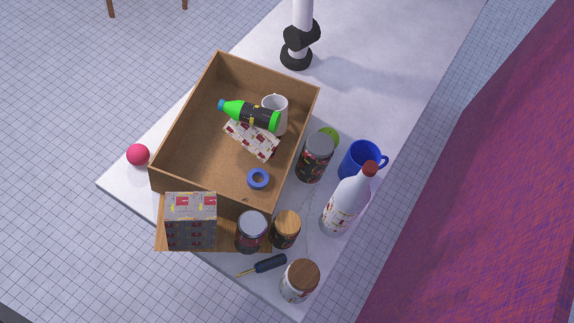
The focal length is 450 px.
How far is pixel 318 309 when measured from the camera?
1.779 metres

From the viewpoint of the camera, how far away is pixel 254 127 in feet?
3.895

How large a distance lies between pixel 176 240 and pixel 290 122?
1.575 feet

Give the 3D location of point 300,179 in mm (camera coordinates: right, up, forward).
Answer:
(36, -48, 1195)

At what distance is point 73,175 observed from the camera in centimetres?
188.5

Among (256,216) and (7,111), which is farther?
(7,111)

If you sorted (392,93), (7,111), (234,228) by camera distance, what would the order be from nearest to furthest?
(234,228), (392,93), (7,111)

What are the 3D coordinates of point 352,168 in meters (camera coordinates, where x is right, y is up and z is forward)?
(0.167, -0.019, 1.152)

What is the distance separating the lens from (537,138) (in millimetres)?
1032

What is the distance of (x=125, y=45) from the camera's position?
2.274 meters

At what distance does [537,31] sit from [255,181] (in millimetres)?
1364

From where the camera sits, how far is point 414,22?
1.606 metres

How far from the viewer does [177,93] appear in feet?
7.162

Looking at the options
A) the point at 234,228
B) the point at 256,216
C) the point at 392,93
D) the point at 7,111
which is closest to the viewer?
the point at 256,216

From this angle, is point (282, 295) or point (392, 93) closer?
point (282, 295)

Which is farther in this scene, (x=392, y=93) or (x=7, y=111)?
(x=7, y=111)

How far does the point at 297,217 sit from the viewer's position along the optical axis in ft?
3.413

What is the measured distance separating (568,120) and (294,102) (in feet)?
2.205

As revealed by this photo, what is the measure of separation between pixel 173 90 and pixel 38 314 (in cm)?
111.1

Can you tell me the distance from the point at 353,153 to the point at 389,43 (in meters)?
0.514

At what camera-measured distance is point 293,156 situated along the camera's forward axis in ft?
3.594

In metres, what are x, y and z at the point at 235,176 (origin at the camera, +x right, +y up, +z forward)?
(-0.134, -0.039, 1.174)

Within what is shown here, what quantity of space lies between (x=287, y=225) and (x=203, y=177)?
27.2 cm
